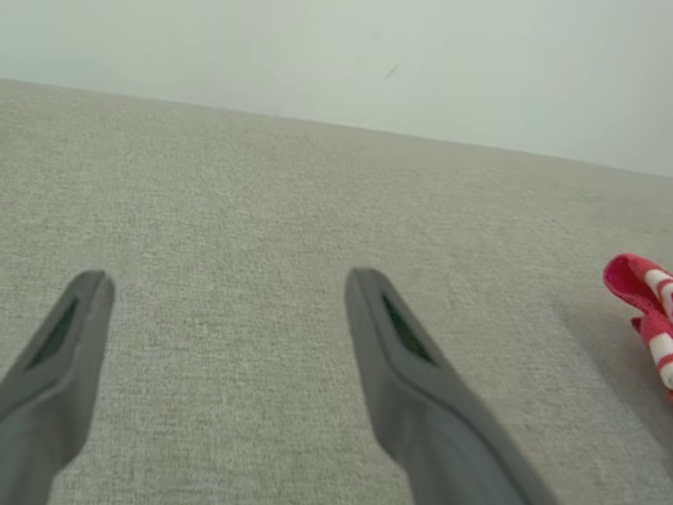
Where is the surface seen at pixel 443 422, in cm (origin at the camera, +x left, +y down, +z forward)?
(-1.2, 2.0, 7.6)

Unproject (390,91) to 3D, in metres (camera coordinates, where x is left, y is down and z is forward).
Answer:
(-0.061, -0.188, 0.702)

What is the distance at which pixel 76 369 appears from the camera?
0.251 feet

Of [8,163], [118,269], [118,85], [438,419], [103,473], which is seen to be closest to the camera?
[438,419]

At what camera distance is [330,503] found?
19.1cm

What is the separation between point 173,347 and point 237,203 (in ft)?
0.37

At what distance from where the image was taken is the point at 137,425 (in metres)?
0.19

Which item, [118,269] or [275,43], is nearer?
[118,269]

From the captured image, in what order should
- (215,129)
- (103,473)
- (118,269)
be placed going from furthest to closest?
(215,129) → (118,269) → (103,473)

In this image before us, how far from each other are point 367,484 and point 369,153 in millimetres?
261

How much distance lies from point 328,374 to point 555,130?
665 mm

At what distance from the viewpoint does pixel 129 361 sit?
203 mm

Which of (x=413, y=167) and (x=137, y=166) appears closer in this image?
(x=137, y=166)

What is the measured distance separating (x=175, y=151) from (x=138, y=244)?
0.10 meters

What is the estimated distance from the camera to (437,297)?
0.29 meters

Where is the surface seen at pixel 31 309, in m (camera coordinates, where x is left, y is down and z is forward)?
(0.114, 0.023, 0.206)

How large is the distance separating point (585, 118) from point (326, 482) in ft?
2.37

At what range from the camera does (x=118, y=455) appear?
0.18 meters

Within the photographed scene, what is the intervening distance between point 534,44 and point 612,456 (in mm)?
580

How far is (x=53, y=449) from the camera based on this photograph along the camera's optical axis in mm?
73

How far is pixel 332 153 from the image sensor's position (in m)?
0.40

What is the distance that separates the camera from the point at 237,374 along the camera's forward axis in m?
0.22

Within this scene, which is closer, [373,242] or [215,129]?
[373,242]
